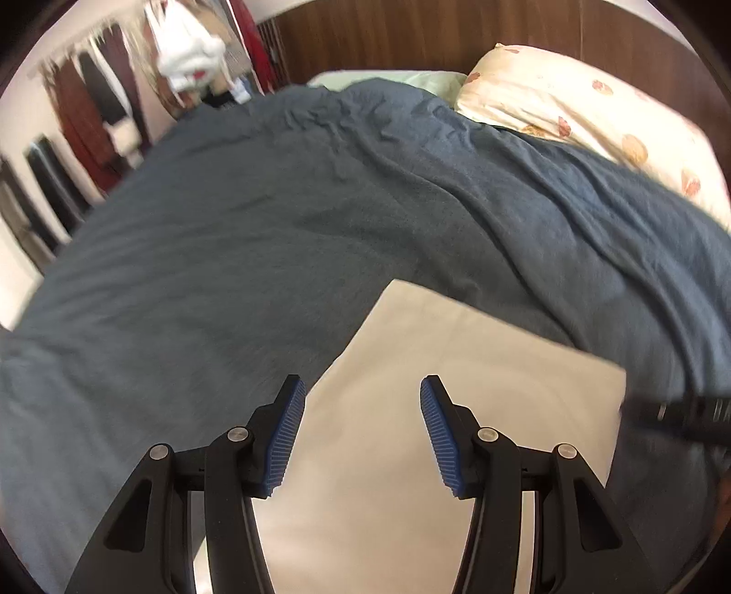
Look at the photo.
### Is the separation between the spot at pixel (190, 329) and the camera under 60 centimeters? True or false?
True

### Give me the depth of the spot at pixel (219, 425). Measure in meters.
About 0.191 meters

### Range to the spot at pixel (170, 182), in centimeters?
About 50.2 centimeters

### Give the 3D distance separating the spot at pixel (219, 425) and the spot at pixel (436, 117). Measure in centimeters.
About 52.8 centimeters

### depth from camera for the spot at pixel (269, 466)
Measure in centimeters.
About 6.6 centimeters

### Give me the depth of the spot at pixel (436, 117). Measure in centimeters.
About 39.1 centimeters

